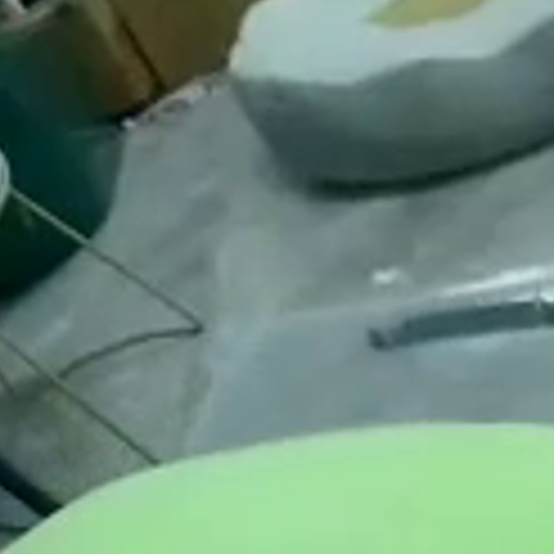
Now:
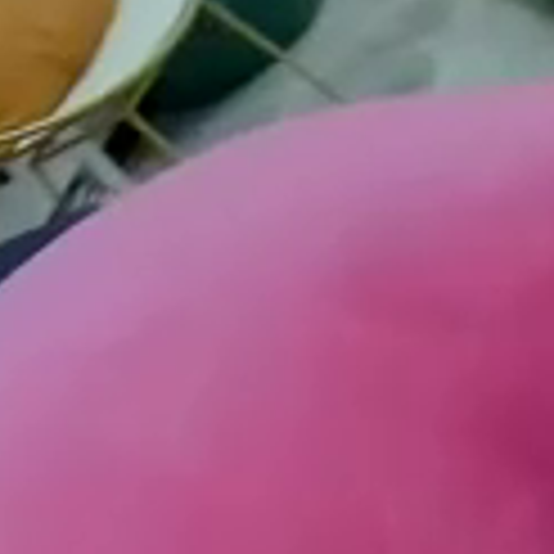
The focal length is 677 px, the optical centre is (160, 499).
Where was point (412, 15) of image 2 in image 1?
[194, 209]
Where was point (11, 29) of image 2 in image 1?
out of view
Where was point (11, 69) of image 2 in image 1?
out of view
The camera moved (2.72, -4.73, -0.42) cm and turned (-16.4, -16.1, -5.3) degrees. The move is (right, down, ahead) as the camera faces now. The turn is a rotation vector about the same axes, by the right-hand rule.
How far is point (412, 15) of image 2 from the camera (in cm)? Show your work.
Same point in image 1: (194, 209)
Lens distortion: too large to triangulate
Depth ≈ 122.5 cm
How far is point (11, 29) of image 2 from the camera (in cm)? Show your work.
Same point in image 1: out of view, so can't triangulate
Depth ≈ 82.3 cm
